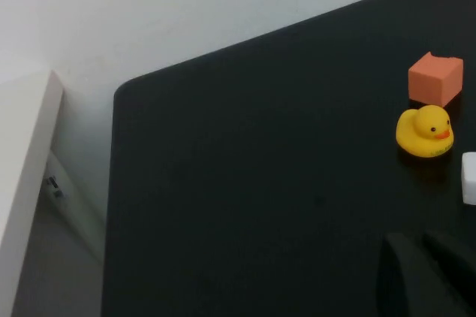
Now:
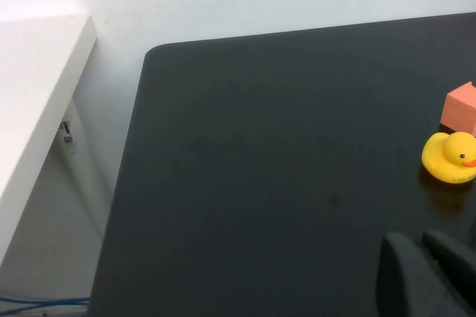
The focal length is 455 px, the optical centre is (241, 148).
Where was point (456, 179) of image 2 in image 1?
[434, 153]
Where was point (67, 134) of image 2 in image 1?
[56, 188]
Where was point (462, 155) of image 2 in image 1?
[432, 129]
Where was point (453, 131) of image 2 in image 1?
[421, 104]
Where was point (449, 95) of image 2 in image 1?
[410, 70]
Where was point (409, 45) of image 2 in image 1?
[366, 27]
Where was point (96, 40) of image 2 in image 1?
[63, 91]
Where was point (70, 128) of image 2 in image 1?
[57, 182]
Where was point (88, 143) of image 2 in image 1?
[79, 193]
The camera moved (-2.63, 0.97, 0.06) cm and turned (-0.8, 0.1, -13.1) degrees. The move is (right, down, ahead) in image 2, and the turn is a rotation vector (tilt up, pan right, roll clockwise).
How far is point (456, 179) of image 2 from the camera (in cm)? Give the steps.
In image 1: (434, 153)
Lens distortion: small
With the camera's turn undone = (434, 153) rotated by (0.8, -0.1, 13.1) degrees = (428, 190)
Shift in x = 428 − 456 = -28 px
Pixels from centre = 428 − 241 = 187 px
Depth = (focal length × move right − pixels from centre × move ahead) / shift = (455 × (-2.63) − 187 × 0.06) / (-28) = (-1196.65 − 11.22) / (-28) = -1207.87 / (-28) = 43.1 cm
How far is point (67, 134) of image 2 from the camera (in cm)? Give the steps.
In image 1: (56, 188)
Lens distortion: small
With the camera's turn undone = (56, 188) rotated by (0.8, -0.1, 13.1) degrees = (52, 139)
Shift in x = 52 − 67 = -15 px
Pixels from centre = 52 − 241 = -189 px
Depth = (focal length × move right − pixels from centre × move ahead) / shift = (455 × (-2.63) − (-189) × 0.06) / (-15) = (-1196.65 − (-11.34)) / (-15) = -1185.31 / (-15) = 79.0 cm
